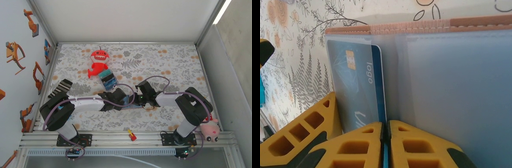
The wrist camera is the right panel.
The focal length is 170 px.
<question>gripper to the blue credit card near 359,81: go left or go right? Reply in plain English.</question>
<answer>Left!</answer>
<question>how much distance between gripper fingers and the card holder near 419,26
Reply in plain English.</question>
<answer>Roughly 5.7 cm.</answer>
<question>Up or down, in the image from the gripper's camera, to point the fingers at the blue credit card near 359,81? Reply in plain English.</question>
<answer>Move up in the image.</answer>
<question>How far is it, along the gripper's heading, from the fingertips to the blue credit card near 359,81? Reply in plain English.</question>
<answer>Roughly 1.7 cm ahead of the tips.</answer>
